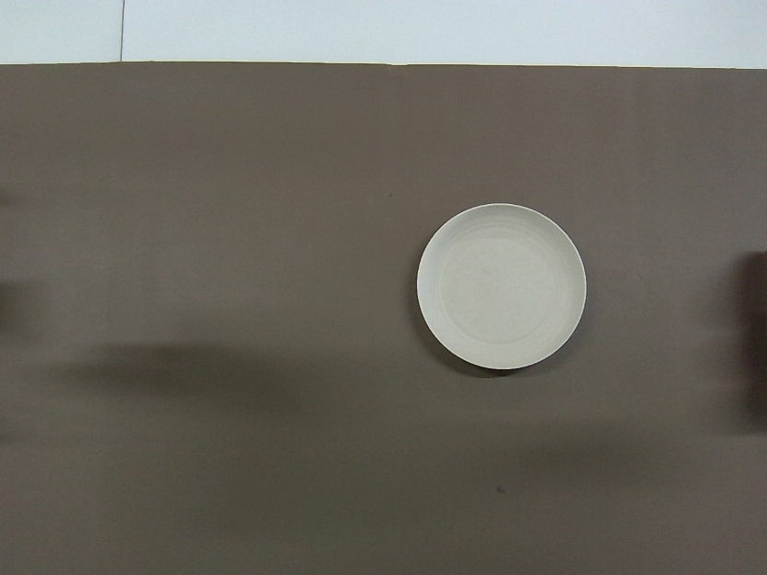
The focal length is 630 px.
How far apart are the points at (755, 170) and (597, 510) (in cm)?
52.3
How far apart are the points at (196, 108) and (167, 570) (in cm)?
63.2
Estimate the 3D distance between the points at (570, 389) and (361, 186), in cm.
40.2
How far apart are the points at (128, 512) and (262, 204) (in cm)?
45.1
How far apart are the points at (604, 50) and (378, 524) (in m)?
0.740
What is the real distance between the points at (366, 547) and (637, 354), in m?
0.447
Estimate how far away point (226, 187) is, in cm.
88.3
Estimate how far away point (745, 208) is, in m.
0.879
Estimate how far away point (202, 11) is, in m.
0.912
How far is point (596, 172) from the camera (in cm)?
88.3
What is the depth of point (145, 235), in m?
0.875
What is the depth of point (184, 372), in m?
0.852
